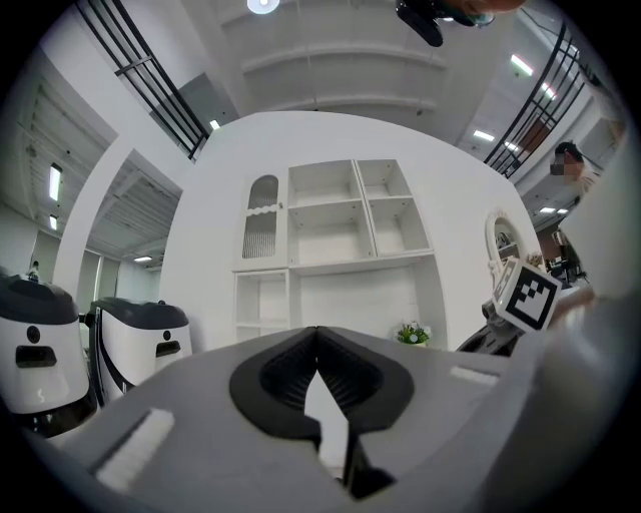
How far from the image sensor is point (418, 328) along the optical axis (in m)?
0.595

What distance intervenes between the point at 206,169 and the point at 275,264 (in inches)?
67.83

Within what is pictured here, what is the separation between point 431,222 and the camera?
890mm

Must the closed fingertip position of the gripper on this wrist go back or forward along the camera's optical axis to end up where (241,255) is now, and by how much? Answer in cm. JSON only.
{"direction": "forward", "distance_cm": 59.8}

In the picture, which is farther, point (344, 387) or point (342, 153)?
point (342, 153)

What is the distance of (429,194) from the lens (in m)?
0.956

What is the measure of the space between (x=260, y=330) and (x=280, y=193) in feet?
2.672

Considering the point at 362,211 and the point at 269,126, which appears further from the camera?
the point at 269,126

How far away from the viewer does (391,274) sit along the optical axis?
0.852 meters

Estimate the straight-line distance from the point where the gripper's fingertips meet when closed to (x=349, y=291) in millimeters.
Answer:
781

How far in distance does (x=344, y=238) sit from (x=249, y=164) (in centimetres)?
119.7

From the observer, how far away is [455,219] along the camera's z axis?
870mm

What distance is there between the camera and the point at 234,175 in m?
1.276

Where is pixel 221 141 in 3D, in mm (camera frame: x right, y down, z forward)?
(-1332, -1570, 1605)

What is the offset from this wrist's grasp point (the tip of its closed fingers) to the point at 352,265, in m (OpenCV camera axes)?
(0.152, -0.004, 0.581)

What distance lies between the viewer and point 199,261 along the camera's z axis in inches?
41.21

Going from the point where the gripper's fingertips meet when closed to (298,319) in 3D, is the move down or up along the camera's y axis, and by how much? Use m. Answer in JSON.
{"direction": "down", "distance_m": 0.286}

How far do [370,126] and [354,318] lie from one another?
183.3 centimetres

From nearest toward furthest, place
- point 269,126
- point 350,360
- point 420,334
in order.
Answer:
point 350,360 → point 420,334 → point 269,126

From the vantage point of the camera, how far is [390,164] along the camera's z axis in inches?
33.39

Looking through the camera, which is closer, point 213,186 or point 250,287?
point 250,287

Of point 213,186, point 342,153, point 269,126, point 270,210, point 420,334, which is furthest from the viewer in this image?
point 269,126

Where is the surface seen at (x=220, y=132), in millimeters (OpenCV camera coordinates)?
(-1510, -1902, 1736)

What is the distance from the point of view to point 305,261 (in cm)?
93.3

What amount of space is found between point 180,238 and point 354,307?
63.96 inches

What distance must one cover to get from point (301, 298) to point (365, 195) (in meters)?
0.673

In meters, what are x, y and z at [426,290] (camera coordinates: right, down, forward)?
(0.575, 0.190, 0.692)
